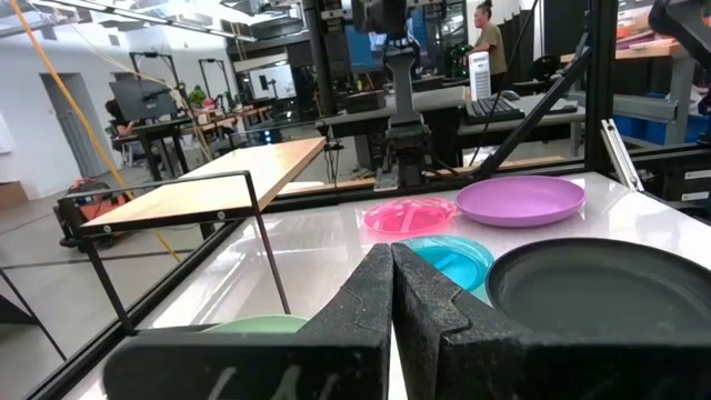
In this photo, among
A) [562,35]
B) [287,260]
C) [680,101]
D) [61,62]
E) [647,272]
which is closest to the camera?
[647,272]

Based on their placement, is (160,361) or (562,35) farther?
(562,35)

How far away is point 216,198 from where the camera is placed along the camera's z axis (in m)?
0.388

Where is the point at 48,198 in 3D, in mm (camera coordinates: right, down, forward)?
(-3926, -71, 4502)

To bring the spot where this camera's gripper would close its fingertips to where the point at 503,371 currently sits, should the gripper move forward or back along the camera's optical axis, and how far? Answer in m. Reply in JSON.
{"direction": "back", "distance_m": 0.070}

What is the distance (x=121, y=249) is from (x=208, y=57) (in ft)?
8.215

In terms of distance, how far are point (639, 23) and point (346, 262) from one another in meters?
2.167

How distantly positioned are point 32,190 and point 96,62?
1.771 m

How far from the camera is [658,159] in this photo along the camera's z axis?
0.653m

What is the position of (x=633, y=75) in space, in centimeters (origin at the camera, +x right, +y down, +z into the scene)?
(144.5, -67.7, 186.9)

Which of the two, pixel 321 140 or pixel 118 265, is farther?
pixel 118 265

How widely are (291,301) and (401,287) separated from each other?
15.23 inches

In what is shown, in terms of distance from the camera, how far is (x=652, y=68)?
1.782 metres

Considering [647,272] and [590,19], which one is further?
[590,19]

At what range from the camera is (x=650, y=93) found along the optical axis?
179.8cm

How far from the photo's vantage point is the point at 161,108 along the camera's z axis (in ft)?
11.582

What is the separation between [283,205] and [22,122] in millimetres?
5381

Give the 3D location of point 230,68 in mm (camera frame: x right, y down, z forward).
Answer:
(-1487, -1574, 4158)

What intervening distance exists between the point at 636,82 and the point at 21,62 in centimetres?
617.0

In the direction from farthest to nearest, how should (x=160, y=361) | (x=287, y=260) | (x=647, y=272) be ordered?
1. (x=287, y=260)
2. (x=647, y=272)
3. (x=160, y=361)

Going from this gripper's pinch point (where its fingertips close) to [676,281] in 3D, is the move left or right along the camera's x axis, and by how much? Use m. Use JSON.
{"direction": "right", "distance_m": 0.288}

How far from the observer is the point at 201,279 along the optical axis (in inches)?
21.43

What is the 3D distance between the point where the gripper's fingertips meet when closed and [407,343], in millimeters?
28

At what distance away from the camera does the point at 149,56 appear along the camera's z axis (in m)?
3.854

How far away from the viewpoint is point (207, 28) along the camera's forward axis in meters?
4.109

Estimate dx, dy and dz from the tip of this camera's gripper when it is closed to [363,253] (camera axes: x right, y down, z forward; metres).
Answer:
(-0.002, 0.055, 0.425)

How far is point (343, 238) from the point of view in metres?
0.600
